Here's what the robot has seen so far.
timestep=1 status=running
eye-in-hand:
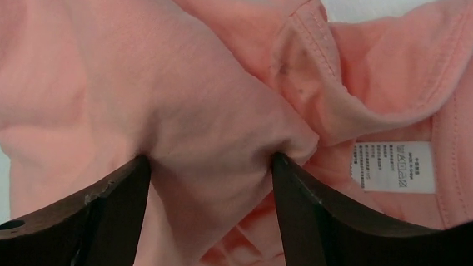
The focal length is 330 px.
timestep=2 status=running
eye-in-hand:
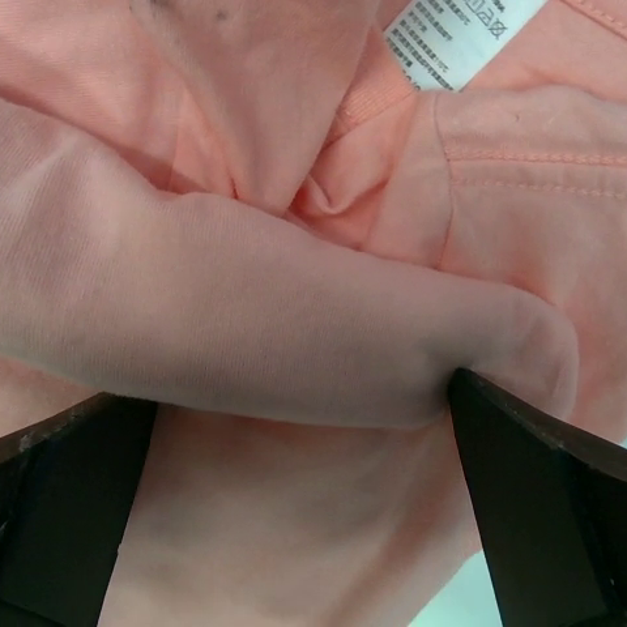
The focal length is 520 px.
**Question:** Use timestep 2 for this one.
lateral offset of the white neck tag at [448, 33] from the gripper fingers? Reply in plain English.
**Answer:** The left/right displacement of the white neck tag at [448, 33] relative to the tool tip is 3.7 cm to the right.

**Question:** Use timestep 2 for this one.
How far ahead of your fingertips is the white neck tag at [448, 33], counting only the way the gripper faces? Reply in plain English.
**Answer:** The forward distance from the fingertips along the tool axis to the white neck tag at [448, 33] is 5.4 cm.

